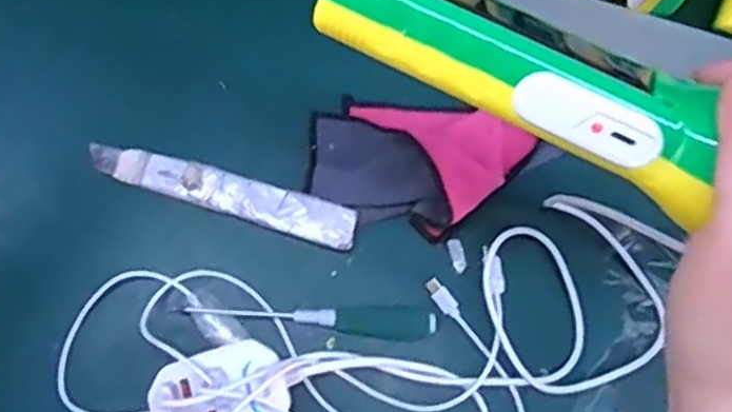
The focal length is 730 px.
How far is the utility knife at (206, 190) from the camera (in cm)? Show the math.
Edge pixels: (88, 148), (354, 232)
Actual size across the line of sight ≈ 17.6 cm
Size in pixels = √((354 − 88)² + (232 − 148)²) = 279 px
Distance from the camera = focal length × actual size ÷ size in pixels = 730 × 17.6 ÷ 279 = 46.1 cm
